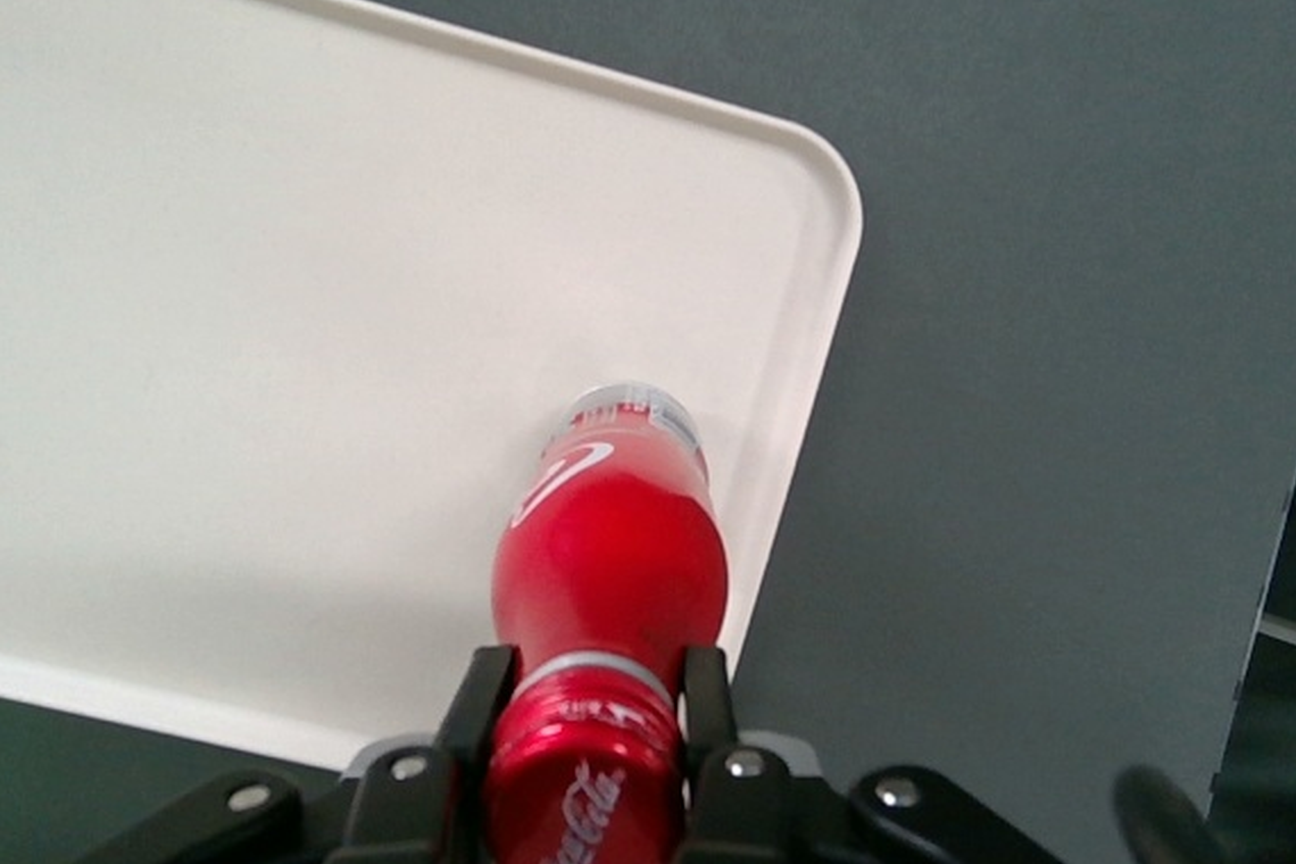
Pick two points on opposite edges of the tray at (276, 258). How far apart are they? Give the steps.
True span ≈ 25.6 cm
Edge pixels: (187, 736), (395, 12)
Span in pixels = √((395 − 187)² + (736 − 12)²) = 753 px
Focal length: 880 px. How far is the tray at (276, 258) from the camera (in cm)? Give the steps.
Depth = focal length × true span ÷ span in pixels = 880 × 25.6 ÷ 753 = 29.9 cm
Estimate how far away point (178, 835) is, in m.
0.096
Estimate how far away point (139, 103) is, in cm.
28.7
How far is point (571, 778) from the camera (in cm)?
11.4
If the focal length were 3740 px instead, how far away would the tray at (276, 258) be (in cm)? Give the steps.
Depth = focal length × true span ÷ span in pixels = 3740 × 25.6 ÷ 753 = 127.2 cm
